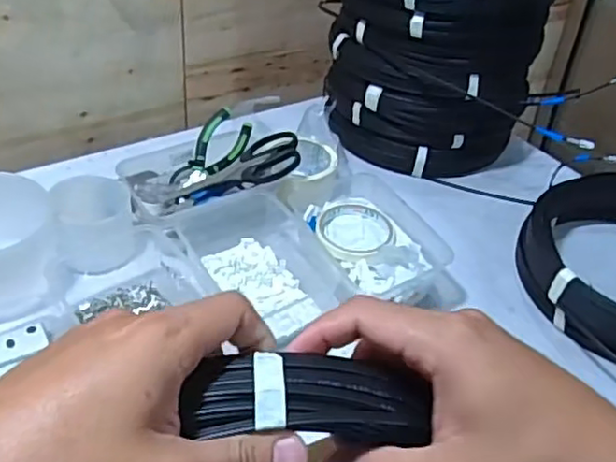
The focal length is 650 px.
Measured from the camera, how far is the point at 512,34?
0.803 metres

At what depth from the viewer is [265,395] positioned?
26.9 centimetres

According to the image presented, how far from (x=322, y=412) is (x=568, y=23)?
1475mm

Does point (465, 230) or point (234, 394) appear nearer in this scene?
point (234, 394)

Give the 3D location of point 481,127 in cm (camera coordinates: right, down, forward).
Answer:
(23.3, -13.8, 86.1)

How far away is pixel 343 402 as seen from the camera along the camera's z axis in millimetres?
278

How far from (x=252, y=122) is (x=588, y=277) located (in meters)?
0.455

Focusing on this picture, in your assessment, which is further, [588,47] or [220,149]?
[588,47]

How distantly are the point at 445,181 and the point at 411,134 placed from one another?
80 millimetres

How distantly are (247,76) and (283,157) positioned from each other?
16.31 inches

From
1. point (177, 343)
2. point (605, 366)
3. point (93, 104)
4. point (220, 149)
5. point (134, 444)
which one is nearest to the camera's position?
point (134, 444)

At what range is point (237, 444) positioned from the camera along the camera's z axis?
0.260 m

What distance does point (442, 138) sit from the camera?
85.7cm

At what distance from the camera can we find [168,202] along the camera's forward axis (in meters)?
0.773

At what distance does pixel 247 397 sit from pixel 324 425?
0.116 ft

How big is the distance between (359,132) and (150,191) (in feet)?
0.986

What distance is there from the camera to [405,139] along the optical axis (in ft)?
2.863

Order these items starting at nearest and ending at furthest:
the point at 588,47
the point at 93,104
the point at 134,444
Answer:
the point at 134,444, the point at 93,104, the point at 588,47

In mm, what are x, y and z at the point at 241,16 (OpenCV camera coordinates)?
(-106, -344, 1039)

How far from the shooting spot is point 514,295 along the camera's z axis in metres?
0.727

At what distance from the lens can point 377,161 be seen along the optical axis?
2.985 feet

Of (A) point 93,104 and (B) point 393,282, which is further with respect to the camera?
(A) point 93,104

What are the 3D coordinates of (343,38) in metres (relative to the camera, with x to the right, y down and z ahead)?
(0.048, -0.259, 0.869)
